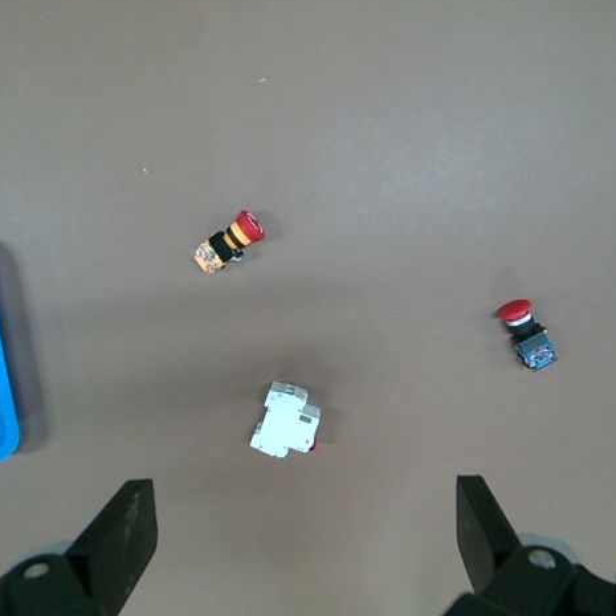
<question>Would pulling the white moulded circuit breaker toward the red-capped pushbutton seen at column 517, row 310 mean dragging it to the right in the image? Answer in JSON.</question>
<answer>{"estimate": "yes"}</answer>
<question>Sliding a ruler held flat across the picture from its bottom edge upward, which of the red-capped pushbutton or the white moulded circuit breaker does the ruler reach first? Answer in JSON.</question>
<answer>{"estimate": "the white moulded circuit breaker"}</answer>
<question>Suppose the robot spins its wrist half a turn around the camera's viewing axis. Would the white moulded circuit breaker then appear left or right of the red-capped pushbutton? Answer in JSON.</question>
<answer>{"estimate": "right"}</answer>
